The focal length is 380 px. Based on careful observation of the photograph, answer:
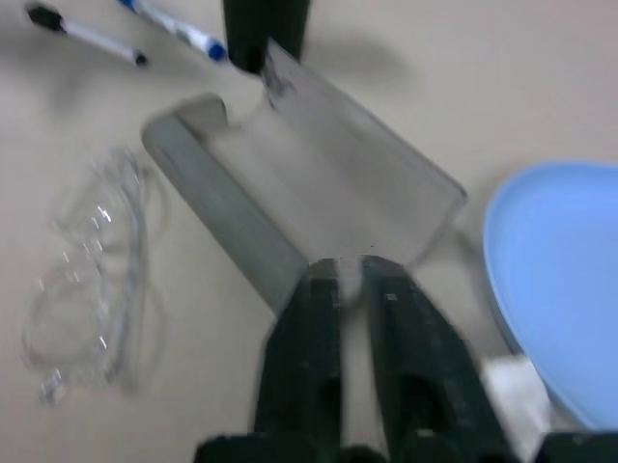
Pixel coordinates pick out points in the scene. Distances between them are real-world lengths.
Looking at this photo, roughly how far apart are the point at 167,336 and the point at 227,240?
5.2 cm

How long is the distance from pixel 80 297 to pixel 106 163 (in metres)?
0.09

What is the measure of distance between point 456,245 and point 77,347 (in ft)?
0.65

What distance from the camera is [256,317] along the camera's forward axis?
18.3 centimetres

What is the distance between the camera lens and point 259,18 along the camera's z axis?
0.26m

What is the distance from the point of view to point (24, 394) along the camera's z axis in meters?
0.16

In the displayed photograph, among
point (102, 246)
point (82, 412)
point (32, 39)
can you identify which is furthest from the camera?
point (32, 39)

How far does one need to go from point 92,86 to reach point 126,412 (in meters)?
0.22

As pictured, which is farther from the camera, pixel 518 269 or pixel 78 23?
pixel 78 23

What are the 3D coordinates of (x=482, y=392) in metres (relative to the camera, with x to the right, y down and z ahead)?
(0.030, 0.027, 0.063)

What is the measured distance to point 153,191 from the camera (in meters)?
0.22

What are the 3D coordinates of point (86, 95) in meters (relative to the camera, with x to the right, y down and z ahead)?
(-0.149, -0.093, 0.259)

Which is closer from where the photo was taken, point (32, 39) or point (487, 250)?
point (487, 250)

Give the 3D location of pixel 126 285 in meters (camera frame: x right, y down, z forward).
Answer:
(-0.087, 0.027, 0.187)

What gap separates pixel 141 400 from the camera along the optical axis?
162 mm

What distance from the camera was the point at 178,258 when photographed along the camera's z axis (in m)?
0.20

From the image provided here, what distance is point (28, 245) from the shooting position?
0.635 feet

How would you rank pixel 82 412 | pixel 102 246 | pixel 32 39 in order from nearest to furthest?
pixel 82 412 < pixel 102 246 < pixel 32 39

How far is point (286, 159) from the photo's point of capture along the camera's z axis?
0.23 meters

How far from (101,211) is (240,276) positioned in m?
0.09

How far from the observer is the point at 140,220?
0.21m

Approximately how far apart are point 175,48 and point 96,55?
0.190ft
